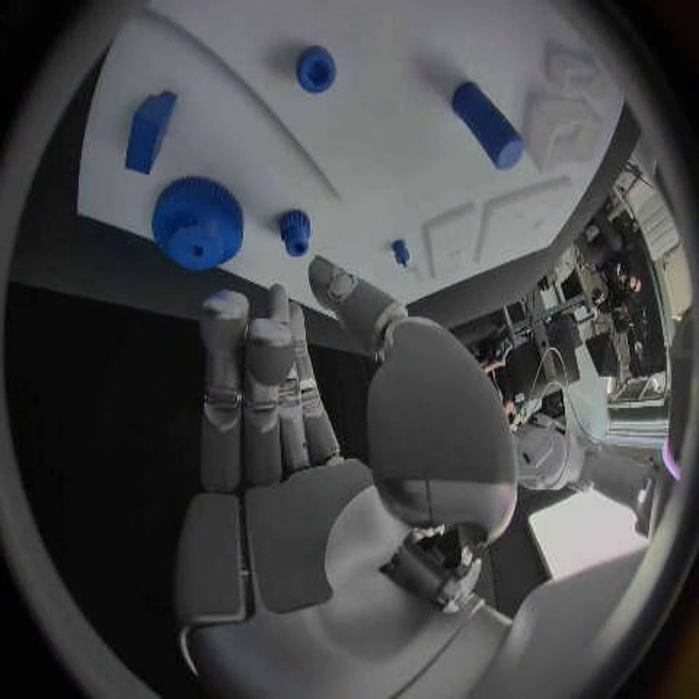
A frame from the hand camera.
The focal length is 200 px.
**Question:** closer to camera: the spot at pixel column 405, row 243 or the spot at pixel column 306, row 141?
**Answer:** the spot at pixel column 306, row 141

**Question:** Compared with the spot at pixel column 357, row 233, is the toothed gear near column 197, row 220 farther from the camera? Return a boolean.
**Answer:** false

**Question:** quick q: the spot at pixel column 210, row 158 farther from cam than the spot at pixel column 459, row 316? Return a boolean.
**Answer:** false

